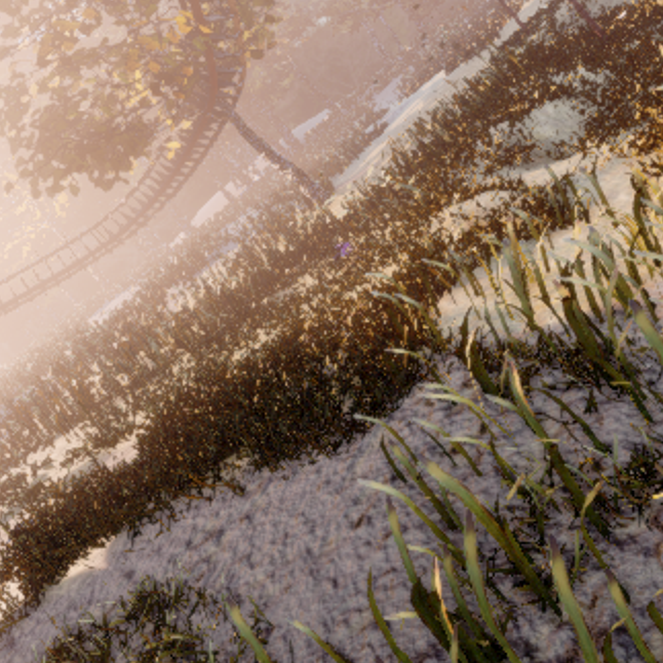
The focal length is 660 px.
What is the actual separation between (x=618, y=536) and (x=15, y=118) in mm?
30456

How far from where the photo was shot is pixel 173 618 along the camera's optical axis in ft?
22.5

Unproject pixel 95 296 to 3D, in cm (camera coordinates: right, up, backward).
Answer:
(-2201, 338, -5860)

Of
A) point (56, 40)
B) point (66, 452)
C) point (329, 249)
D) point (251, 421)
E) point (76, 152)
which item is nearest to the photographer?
point (251, 421)

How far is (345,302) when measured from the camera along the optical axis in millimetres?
13700

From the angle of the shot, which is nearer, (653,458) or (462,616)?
(462,616)

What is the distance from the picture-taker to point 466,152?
1718 cm

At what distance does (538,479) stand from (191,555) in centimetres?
435

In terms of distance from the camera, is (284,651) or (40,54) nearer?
(284,651)

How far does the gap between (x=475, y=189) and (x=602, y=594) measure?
1118 centimetres

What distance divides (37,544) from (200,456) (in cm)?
300

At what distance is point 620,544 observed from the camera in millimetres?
4377

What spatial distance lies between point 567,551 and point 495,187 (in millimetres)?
10733

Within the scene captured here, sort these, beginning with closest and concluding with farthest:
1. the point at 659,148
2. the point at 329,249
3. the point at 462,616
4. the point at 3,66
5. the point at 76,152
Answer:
the point at 462,616
the point at 659,148
the point at 329,249
the point at 76,152
the point at 3,66

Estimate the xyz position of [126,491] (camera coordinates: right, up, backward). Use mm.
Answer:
(-3262, -2462, -10280)

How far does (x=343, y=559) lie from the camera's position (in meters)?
6.00

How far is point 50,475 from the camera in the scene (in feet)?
52.8

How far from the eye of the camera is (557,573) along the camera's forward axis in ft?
10.3

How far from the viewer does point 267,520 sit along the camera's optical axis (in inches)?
294

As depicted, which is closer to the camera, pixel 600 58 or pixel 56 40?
pixel 600 58

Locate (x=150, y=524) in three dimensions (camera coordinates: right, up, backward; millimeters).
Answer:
(-2634, -2716, -9486)

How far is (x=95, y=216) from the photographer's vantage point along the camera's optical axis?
2717 inches

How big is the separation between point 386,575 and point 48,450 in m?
15.9
